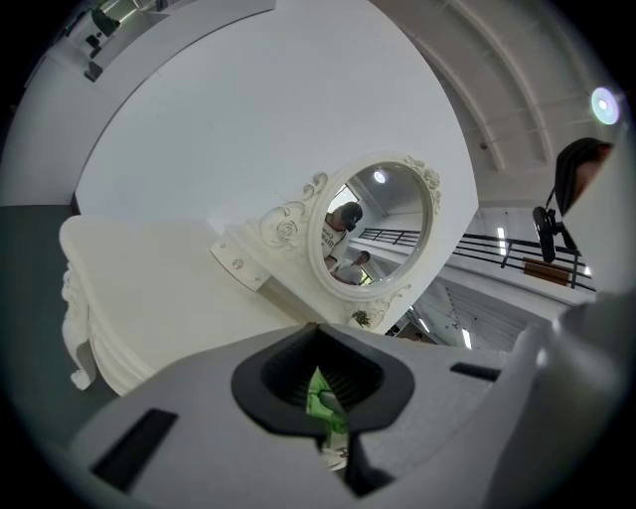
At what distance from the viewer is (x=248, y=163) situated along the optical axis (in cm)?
42.3

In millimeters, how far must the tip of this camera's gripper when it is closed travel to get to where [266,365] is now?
61

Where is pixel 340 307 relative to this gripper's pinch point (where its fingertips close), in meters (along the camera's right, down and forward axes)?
(0.082, 0.166, 0.458)

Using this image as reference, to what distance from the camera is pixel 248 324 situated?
0.27 meters

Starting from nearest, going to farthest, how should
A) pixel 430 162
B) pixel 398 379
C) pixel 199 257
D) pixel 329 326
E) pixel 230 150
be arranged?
1. pixel 398 379
2. pixel 329 326
3. pixel 199 257
4. pixel 230 150
5. pixel 430 162

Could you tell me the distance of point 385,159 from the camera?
496mm

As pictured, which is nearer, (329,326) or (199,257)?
(329,326)

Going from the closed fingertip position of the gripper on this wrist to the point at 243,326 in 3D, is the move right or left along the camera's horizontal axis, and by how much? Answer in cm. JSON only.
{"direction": "left", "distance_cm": 15.0}

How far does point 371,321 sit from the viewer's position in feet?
1.94

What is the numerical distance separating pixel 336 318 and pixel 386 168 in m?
0.64

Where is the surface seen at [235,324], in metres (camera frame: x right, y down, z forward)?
(-0.151, 0.134, 0.241)

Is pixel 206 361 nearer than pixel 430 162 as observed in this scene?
Yes

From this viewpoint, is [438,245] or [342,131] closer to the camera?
[342,131]

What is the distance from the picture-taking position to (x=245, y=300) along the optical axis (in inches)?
13.03

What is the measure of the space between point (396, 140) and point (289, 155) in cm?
44.4

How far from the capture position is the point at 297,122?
42.9 cm

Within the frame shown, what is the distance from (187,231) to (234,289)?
0.661 feet

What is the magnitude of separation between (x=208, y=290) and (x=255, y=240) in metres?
0.24

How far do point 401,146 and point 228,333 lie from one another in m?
0.82

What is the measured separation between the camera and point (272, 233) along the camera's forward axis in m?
0.46

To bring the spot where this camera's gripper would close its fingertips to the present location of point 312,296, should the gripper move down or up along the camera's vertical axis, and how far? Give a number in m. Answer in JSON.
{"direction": "down", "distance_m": 0.111}

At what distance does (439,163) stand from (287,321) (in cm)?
95.7

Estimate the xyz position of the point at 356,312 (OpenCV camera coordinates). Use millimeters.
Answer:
(151, 237, 552)

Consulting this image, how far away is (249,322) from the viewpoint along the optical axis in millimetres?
282

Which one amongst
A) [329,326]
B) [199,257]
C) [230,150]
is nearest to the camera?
[329,326]

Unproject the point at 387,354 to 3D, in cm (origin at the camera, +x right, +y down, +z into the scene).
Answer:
(3.4, 5.1, 6.2)

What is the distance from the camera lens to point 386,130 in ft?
1.59
